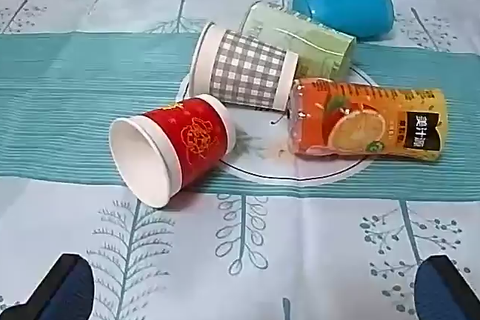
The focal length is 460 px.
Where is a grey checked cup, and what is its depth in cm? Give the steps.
Position in the image: (244, 71)
Opposite edges: (233, 107), (253, 39)
Apparent size = sqrt((253 - 233)**2 + (107 - 39)**2) = 71 px
True size ~ 6.2 cm
Distance = focal length * true size / apparent size = 460 * 6.2 / 71 = 40.2 cm
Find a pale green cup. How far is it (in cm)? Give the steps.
Position in the image: (300, 41)
Opposite edges: (242, 21), (349, 66)
Apparent size = sqrt((349 - 242)**2 + (66 - 21)**2) = 116 px
True size ~ 11.1 cm
Distance = focal length * true size / apparent size = 460 * 11.1 / 116 = 44.0 cm
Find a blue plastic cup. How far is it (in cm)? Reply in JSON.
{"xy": [344, 8], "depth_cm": 48.1}
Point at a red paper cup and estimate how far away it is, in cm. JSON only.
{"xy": [174, 149], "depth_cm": 30.4}
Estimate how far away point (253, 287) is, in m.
0.297
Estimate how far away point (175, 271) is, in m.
0.303
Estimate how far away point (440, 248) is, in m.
0.321
